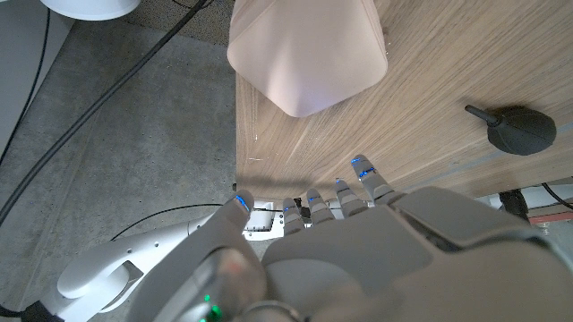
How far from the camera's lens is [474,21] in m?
0.164

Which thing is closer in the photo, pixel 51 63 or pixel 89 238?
pixel 89 238

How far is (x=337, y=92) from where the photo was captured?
17.1cm

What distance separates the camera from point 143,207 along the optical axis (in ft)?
2.586

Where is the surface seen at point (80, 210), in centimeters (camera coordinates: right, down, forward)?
(-76.5, 13.5, 73.2)

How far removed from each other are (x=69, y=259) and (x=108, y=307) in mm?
496

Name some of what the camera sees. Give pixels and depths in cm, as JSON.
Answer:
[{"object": "air blower", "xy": [518, 130], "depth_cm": 23.6}]

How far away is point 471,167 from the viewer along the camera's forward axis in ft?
1.373

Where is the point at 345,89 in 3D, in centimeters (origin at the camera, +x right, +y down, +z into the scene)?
(4.9, -6.3, 16.8)

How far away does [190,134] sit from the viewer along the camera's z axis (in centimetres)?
92.0

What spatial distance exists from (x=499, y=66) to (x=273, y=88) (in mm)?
231

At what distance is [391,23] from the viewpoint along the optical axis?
0.168m

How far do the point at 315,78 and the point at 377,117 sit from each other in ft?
0.530

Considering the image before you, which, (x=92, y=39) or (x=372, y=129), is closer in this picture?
(x=372, y=129)

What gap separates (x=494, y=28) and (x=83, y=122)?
0.496 m

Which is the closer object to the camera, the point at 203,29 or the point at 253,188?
the point at 253,188

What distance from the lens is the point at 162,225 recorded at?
79.6cm

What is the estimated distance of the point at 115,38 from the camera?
36.60 inches
